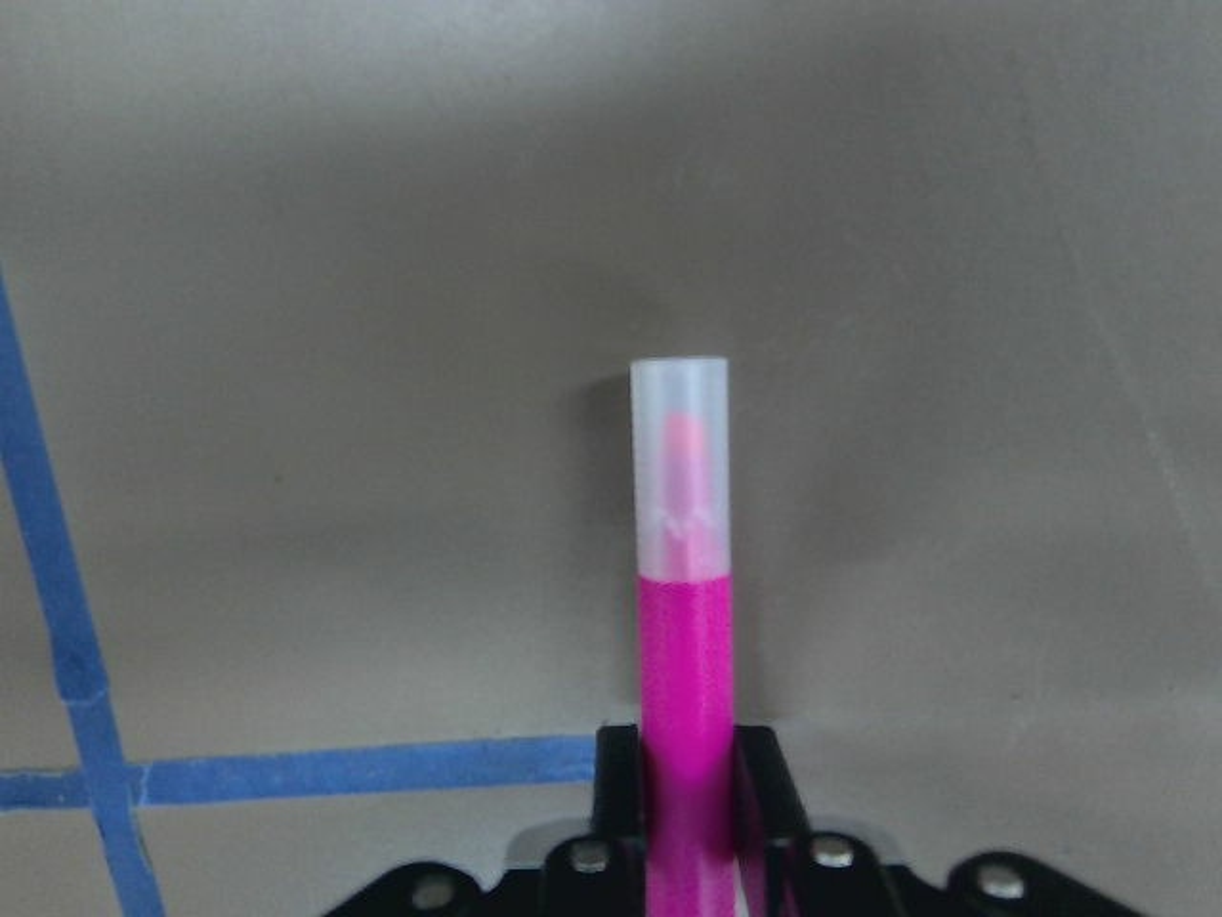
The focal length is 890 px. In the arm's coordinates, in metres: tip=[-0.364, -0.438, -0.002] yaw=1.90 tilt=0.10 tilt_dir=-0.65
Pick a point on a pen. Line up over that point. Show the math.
Pen: at (680, 444)
Going straight down, the gripper lands at: (684, 779)
Gap right in the image ≈ 0.000 m
Gap up in the image ≈ 0.062 m
Image right, in the arm's axes = (cos(yaw), sin(yaw)) = (cos(1.90), sin(1.90)) = (-0.323, 0.946)
Image up, in the arm's axes = (-sin(yaw), cos(yaw)) = (-0.946, -0.323)
Move = gap right × image right + gap up × image up = 0.000 × (-0.323, 0.946) + 0.062 × (-0.946, -0.323) = (-0.059, -0.020) m
Target = tip + move = (-0.364, -0.438) + (-0.059, -0.020) = (-0.423, -0.458) m
Distance to move = √((-0.059)² + (-0.020)²) = 0.062 m
Lined up already (within 0.02 m)? 0.062 ≥ 0.02, so no
